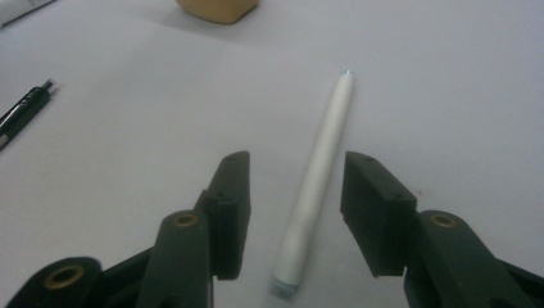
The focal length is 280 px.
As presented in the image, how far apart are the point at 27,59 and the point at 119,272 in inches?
11.00

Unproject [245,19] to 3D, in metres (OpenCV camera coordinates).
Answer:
(-0.024, -0.125, 0.259)

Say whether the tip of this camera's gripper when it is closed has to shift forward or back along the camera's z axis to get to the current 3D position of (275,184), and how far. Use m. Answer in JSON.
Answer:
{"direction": "forward", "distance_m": 0.047}

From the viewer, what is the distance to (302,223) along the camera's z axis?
143 millimetres

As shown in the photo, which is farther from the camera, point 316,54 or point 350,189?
point 316,54

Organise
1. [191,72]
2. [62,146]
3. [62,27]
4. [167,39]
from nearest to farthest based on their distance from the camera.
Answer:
[62,146]
[191,72]
[167,39]
[62,27]

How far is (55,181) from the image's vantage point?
0.553ft

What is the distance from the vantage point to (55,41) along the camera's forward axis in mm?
257

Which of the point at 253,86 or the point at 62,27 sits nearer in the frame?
the point at 253,86

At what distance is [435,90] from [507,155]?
0.061 metres

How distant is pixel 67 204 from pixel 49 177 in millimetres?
27

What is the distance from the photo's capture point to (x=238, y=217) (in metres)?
0.073

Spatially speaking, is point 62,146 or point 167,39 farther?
point 167,39

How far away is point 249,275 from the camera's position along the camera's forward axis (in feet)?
0.433

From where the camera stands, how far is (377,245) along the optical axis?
7.4 cm

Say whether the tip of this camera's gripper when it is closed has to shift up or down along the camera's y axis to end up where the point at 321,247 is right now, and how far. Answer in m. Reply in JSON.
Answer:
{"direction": "down", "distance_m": 0.039}

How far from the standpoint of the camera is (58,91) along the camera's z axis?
217mm

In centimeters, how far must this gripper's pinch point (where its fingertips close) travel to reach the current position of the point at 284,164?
5.4

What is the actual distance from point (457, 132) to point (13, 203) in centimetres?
26.9

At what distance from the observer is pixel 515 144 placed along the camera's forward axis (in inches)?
6.50

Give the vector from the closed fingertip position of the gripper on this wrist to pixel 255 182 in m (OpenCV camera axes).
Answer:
(-0.018, 0.010, 0.048)

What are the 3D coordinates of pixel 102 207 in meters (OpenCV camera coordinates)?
(-0.096, 0.030, 0.157)

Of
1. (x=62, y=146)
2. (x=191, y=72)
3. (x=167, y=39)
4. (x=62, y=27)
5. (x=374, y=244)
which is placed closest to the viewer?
(x=374, y=244)

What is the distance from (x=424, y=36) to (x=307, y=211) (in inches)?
7.38

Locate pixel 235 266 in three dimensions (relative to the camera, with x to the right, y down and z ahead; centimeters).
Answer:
(-1.0, 3.1, 7.6)

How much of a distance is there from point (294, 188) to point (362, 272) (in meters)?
0.054

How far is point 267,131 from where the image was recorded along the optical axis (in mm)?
181
